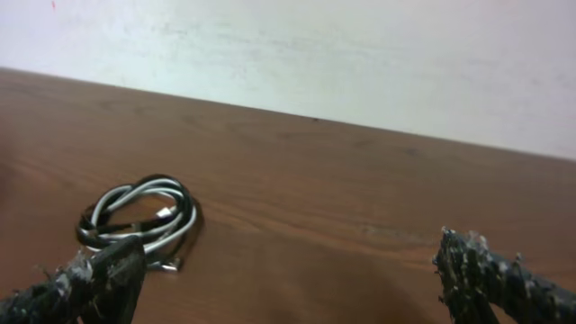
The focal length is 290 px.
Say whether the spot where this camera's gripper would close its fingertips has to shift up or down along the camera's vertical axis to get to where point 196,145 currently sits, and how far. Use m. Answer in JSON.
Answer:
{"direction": "up", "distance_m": 0.060}

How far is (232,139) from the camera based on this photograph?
0.518 meters

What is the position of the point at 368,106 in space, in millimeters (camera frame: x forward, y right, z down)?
(589, 168, -109)

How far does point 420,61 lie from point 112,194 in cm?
53.3

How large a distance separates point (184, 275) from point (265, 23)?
18.41 inches

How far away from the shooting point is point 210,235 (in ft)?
1.067

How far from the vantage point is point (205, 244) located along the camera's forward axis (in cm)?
31.4

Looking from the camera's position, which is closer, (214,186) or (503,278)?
(503,278)

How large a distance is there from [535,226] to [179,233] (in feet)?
1.441

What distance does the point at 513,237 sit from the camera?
35.5 cm

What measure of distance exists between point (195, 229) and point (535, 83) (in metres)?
0.602

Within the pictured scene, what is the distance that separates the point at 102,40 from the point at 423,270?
76.4cm

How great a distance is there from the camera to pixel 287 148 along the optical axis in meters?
0.501

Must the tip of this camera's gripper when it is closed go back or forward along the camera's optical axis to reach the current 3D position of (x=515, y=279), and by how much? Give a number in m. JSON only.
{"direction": "back", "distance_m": 0.028}

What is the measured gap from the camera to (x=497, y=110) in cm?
53.7

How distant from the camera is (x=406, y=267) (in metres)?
0.305

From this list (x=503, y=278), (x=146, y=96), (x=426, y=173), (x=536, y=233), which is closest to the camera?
(x=503, y=278)

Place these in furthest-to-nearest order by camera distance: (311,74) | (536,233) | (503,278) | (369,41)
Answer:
(311,74) > (369,41) > (536,233) > (503,278)

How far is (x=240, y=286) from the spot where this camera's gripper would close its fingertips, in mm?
202

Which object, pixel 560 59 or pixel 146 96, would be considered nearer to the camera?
pixel 560 59

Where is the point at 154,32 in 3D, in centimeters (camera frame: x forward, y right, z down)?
(61.6, -27.8, -27.1)

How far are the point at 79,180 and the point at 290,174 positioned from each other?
288 mm

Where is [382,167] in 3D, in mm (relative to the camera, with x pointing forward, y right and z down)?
(471, 158, 12)

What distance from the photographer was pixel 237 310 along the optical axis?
25.5cm

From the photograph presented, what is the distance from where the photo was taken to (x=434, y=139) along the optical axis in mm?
575

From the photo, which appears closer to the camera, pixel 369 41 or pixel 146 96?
pixel 369 41

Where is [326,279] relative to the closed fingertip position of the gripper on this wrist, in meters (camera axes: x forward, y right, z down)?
(0.192, 0.041, 0.082)
